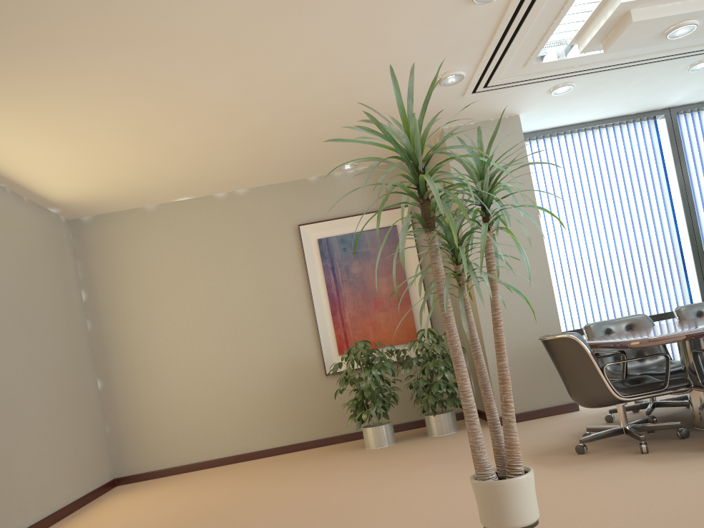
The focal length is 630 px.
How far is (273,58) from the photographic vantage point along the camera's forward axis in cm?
445

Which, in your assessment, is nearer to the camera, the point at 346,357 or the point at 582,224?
the point at 346,357

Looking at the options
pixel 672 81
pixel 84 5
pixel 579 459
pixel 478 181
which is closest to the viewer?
pixel 478 181

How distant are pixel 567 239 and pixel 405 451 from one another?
3.19 m

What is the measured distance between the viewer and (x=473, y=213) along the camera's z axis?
2.72 meters

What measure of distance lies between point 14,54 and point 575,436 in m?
4.68

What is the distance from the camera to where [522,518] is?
2335 millimetres

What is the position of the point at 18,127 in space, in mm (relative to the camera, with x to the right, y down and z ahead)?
(-2426, -981, 4739)

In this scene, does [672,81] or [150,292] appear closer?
[672,81]

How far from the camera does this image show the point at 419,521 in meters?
3.38

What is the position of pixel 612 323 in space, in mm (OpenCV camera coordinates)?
(2318, 524, 5569)

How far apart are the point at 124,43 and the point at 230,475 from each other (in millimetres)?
4065

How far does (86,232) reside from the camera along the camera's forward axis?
7.22 meters

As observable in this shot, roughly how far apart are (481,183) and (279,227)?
16.3ft

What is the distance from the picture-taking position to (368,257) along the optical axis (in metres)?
7.23

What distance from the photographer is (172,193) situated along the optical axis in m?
6.99

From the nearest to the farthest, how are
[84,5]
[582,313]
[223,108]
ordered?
[84,5] < [223,108] < [582,313]

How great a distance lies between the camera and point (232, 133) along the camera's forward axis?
5.62 metres

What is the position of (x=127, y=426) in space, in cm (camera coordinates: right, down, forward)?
(-251, 181, 693)

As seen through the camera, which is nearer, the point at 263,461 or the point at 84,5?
the point at 84,5

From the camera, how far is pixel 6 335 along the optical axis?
526 centimetres

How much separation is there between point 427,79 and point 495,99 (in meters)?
1.03

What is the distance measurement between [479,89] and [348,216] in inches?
86.6
